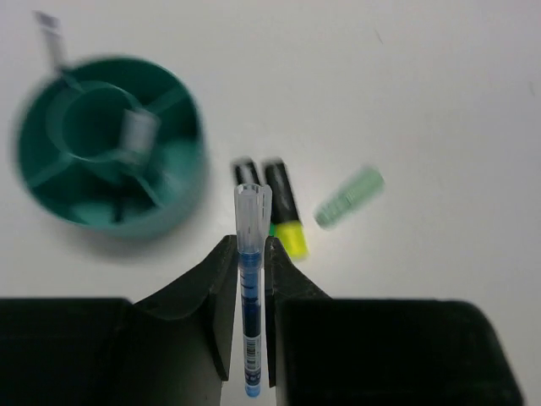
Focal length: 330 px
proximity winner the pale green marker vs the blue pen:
The blue pen.
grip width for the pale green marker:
2.8 cm.
